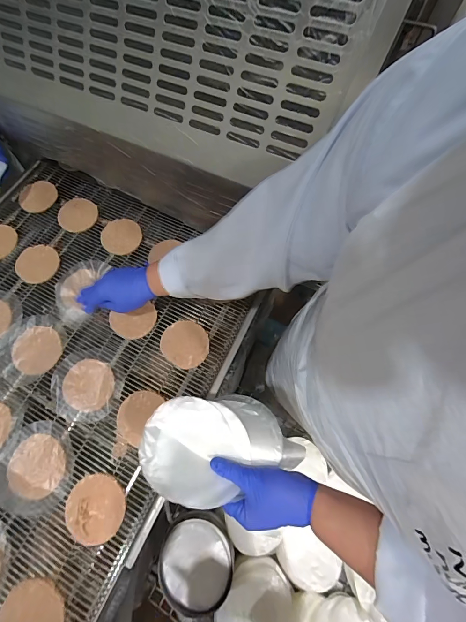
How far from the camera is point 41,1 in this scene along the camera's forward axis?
1.255 ft

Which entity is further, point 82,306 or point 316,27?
point 82,306

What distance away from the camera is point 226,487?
1.365 feet

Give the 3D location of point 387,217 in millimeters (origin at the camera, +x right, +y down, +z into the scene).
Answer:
(100, -63, 206)

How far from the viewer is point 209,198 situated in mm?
495

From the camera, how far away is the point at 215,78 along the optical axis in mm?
368

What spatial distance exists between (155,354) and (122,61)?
463 mm

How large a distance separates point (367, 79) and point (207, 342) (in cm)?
43.2

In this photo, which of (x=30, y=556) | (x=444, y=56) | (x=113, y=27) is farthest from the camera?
(x=30, y=556)

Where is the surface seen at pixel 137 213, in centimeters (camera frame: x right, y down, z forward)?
(-21.2, -21.7, 63.9)

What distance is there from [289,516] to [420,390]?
279 mm

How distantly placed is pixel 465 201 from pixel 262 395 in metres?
1.255

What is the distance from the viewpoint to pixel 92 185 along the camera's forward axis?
25.86 inches

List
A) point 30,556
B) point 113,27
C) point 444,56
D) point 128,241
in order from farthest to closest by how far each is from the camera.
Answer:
1. point 128,241
2. point 30,556
3. point 113,27
4. point 444,56

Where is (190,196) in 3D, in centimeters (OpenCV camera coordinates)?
(-7.7, -20.3, 51.4)

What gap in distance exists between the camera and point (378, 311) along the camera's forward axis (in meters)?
0.220

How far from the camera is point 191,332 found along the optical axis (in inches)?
21.86

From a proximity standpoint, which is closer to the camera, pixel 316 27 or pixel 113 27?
pixel 316 27

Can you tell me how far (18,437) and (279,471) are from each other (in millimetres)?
407

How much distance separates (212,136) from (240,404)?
1.261ft

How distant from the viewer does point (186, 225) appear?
62.2 cm

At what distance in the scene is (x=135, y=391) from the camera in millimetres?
523
